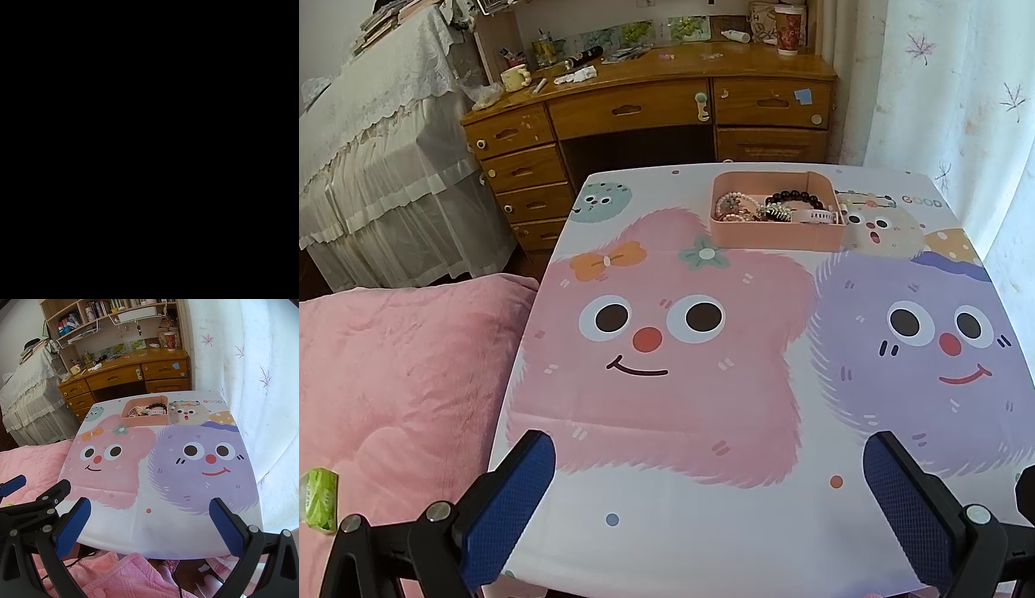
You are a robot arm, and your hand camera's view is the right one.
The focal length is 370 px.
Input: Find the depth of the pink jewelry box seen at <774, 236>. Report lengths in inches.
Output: 18.1
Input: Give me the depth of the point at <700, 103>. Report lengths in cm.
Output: 93.0
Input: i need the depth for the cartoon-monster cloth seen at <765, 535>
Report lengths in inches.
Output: 10.5
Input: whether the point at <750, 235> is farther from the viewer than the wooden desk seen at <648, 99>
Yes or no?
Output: No
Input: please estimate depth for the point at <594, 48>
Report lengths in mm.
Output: 1157
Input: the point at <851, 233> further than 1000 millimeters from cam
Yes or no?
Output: No
